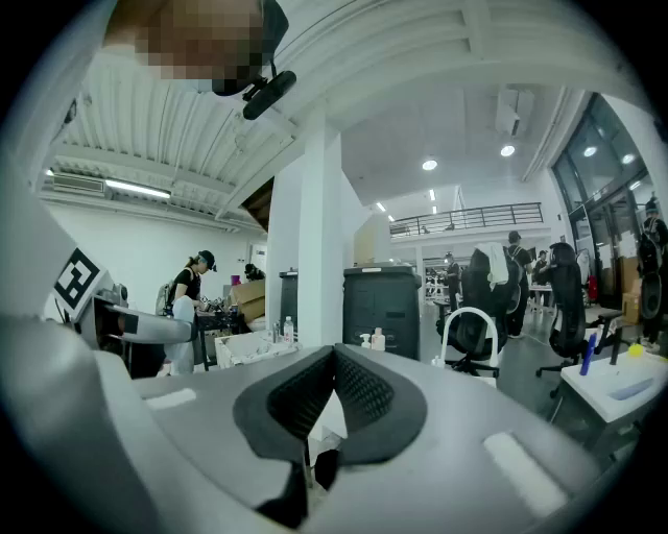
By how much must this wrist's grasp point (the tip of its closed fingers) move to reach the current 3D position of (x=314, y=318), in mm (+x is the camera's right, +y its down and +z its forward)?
(-114, 271, 827)

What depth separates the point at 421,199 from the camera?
18.758 feet

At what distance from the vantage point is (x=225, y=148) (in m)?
1.55

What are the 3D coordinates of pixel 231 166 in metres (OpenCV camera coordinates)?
(-1.552, -1.495, 1.896)

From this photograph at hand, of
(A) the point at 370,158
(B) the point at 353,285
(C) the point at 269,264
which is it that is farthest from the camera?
(A) the point at 370,158

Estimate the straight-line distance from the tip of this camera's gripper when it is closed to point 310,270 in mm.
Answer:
888

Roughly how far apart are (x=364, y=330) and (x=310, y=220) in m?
0.84

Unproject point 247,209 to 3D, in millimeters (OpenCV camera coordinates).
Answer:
(-1725, -1129, 2826)

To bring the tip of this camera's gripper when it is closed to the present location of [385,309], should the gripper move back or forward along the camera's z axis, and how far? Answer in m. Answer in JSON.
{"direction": "forward", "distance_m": 0.885}

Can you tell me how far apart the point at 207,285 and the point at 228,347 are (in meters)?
3.15

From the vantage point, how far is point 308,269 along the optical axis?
99.6 centimetres

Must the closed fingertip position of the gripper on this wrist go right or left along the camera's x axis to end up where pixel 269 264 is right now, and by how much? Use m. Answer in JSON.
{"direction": "left", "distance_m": 0.691}

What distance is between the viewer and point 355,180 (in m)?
6.02

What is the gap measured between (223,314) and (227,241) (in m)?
2.92

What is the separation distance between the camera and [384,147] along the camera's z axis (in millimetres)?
4317

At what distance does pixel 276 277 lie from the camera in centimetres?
164.8

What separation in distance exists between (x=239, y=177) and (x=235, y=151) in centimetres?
56.9

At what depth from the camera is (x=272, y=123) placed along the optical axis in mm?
1157

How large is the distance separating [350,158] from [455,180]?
404.7 cm

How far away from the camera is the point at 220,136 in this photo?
1.32 meters

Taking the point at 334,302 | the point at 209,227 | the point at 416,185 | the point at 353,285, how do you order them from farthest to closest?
the point at 416,185 > the point at 209,227 > the point at 353,285 > the point at 334,302

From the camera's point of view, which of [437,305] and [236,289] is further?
[236,289]

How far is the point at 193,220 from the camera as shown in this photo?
9.278 ft

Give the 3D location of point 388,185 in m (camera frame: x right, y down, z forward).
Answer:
(2.204, -3.275, 5.832)

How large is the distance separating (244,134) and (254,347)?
224.7cm

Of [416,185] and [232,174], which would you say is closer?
[232,174]

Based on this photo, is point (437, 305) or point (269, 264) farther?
point (269, 264)
